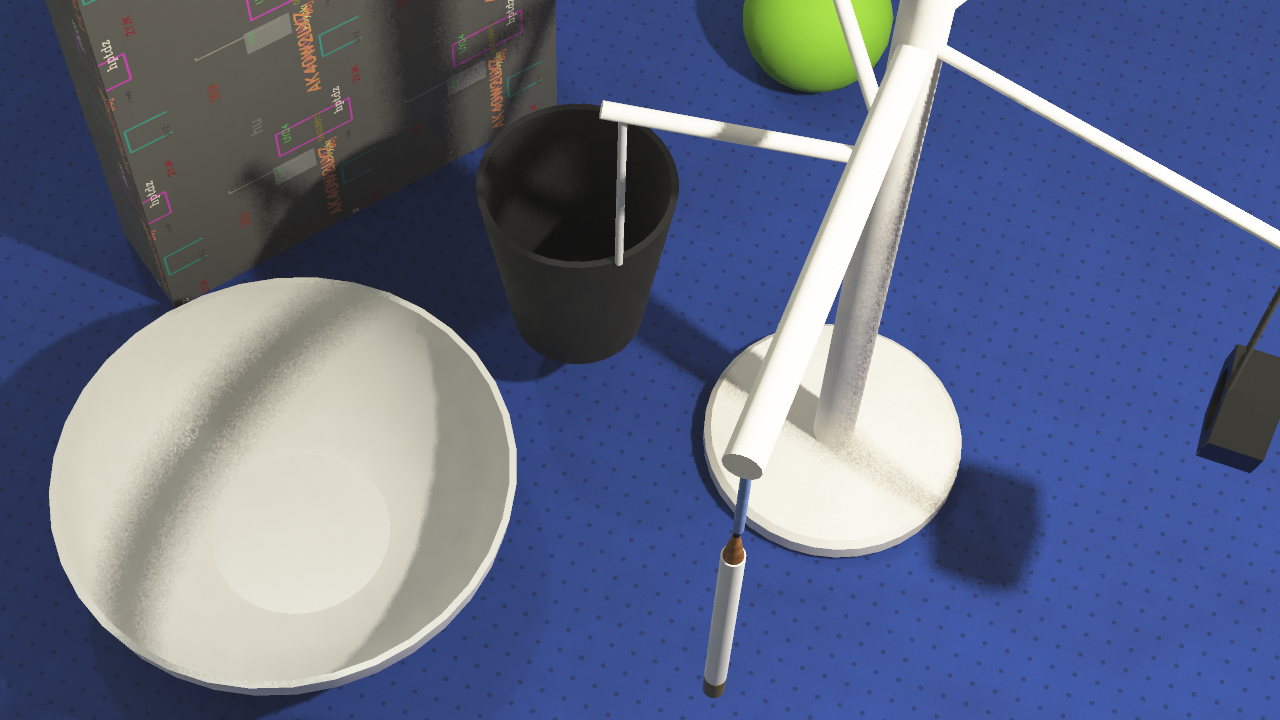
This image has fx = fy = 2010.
<question>If I'm looking through this camera, how far away is the nut located at (1242, 412)? Roughly is fine. Reply in plain English.</question>
<answer>The distance from the camera to the nut located at (1242, 412) is 71 centimeters.</answer>
<question>For this image, determine the depth of the pen located at (724, 616). Roughly is fine. Reply in plain English.</question>
<answer>From where the picture was taken, the pen located at (724, 616) is about 70 centimeters away.</answer>
<question>distance camera the cup located at (574, 220)
Roughly is fine. Reply in plain English.</question>
<answer>The camera sees the cup located at (574, 220) at a depth of 91 centimeters.</answer>
<question>For the log: distance between the cup located at (574, 220) and the pen located at (724, 616)? Roughly is fine. Reply in plain English.</question>
<answer>In the real scene, the cup located at (574, 220) and the pen located at (724, 616) are separated by 27 centimeters, point to point.</answer>
<question>Give the depth of the point at (832, 655) relative to the camera. Roughly is fine. Reply in plain English.</question>
<answer>The range from the camera to the point at (832, 655) is 88 centimeters.</answer>
<question>The point at (1014, 117) or the point at (268, 22): which one is farther away from the camera? Reply in plain English.</question>
<answer>Checking the point at (1014, 117) against the point at (268, 22), the farther from the camera turns out to be the point at (1014, 117).</answer>
<question>How far is the bowl located at (283, 485) from where the picture was taken? Roughly is fine. Reply in plain English.</question>
<answer>The bowl located at (283, 485) appears at a camera distance of 92 centimeters.</answer>
<question>Tell me how far into the scene the point at (418, 52) sits, measured from the camera. Roughly is fine. Reply in plain English.</question>
<answer>The distance from the camera to the point at (418, 52) comes out to 93 centimeters.</answer>
